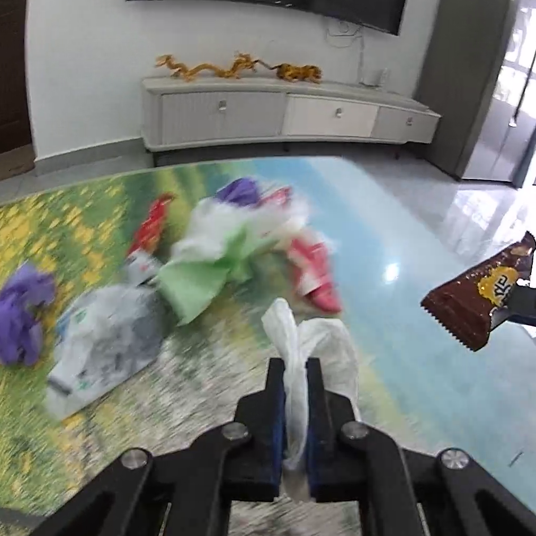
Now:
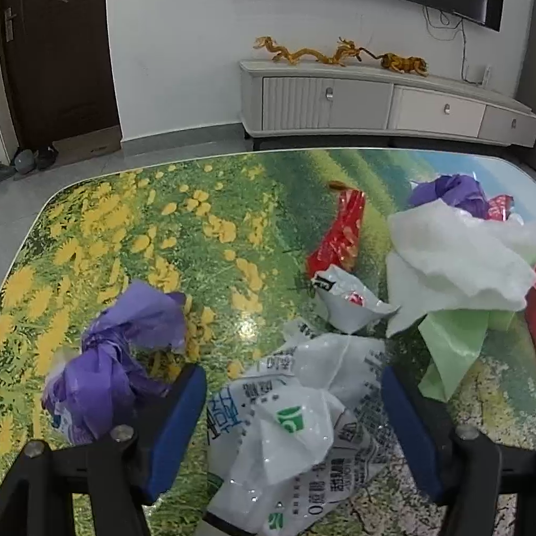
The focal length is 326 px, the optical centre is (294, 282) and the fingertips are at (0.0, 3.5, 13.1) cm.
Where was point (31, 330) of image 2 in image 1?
out of view
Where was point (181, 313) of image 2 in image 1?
[53, 284]
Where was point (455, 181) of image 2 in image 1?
[233, 186]
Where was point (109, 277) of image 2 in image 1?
[16, 270]
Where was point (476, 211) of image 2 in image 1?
[247, 202]
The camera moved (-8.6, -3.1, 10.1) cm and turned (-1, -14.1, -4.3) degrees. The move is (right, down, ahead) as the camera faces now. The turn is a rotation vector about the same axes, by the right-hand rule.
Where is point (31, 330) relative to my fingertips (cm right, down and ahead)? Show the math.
Match in image 1: out of view, so can't triangulate
Depth by eye ~ 15.3 cm
Right of the camera ~ -16.5 cm
Down from the camera ~ 3.0 cm
Offset = (right, down, depth) - fingertips = (-16.5, 3.0, 15.3) - (0.0, 3.5, 13.1) = (-16.5, -0.5, 2.2) cm
Between the fingers? no
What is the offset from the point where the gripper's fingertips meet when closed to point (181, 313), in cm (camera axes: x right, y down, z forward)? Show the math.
Match in image 1: (53, 284)
Lens distortion: too large to triangulate
Depth by eye ~ 15.8 cm
Right of the camera ~ -5.7 cm
Down from the camera ~ 1.6 cm
Offset = (right, down, depth) - fingertips = (-5.7, 1.6, 15.8) - (0.0, 3.5, 13.1) = (-5.7, -1.9, 2.7) cm
Between the fingers? no
